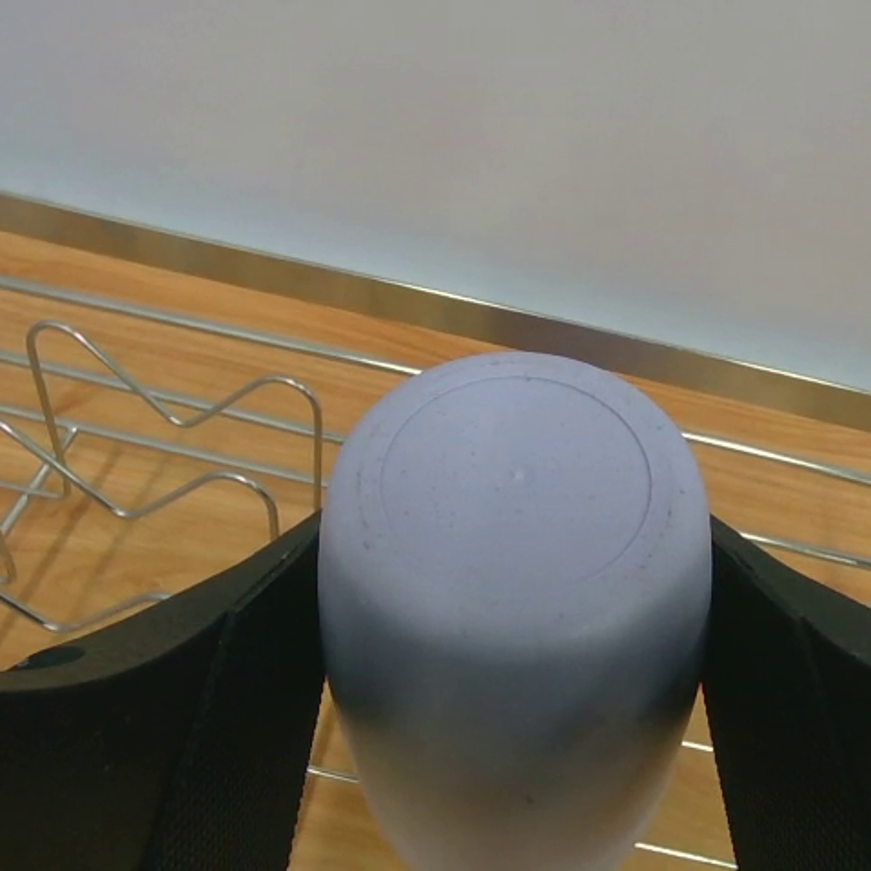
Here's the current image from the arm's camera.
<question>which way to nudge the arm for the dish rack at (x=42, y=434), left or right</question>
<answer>left</answer>
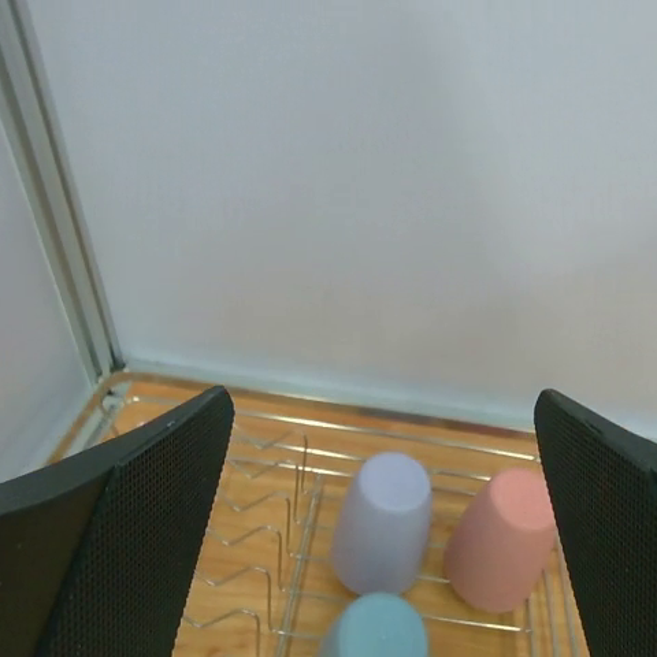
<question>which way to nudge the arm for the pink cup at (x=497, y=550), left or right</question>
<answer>right</answer>
